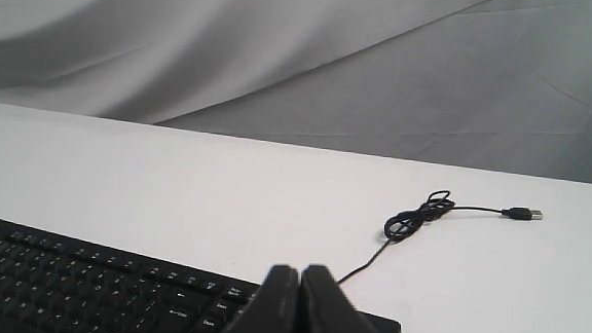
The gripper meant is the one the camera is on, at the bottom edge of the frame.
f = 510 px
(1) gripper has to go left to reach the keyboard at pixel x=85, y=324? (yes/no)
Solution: Yes.
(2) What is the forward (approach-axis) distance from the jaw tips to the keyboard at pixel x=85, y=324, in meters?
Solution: 0.231 meters.
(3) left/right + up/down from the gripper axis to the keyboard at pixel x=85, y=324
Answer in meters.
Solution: 0.157 meters to the left, 0.161 meters down.
